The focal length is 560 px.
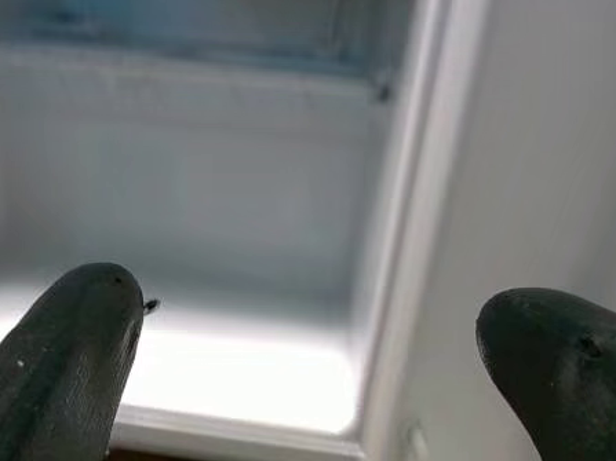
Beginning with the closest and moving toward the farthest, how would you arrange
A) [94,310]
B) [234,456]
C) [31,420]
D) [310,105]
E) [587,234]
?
[31,420]
[94,310]
[587,234]
[234,456]
[310,105]

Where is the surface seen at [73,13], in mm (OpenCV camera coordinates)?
(-236, -219, 556)

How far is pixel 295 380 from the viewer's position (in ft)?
1.19

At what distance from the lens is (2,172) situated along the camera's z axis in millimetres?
463

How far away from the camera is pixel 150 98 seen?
433 millimetres

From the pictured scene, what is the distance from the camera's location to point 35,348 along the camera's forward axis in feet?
0.21

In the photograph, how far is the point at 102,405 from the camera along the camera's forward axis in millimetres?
75

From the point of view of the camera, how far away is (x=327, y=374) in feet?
1.22

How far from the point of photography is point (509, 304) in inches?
3.70

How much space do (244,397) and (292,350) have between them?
0.06 metres

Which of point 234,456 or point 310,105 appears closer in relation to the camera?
point 234,456

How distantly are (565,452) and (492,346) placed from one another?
0.02 m

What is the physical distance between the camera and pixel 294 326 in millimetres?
422

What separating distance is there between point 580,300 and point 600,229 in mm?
93

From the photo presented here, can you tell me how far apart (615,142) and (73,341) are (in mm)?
151

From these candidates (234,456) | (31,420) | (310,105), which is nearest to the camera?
(31,420)

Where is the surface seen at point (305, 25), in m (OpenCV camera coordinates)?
(-0.004, -0.199, 0.551)

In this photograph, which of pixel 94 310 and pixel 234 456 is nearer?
pixel 94 310

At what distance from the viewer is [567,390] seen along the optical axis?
78 millimetres

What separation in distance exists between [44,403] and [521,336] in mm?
70

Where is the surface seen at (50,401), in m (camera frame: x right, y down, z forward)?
(-0.029, 0.019, 0.060)

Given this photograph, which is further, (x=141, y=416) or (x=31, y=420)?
(x=141, y=416)
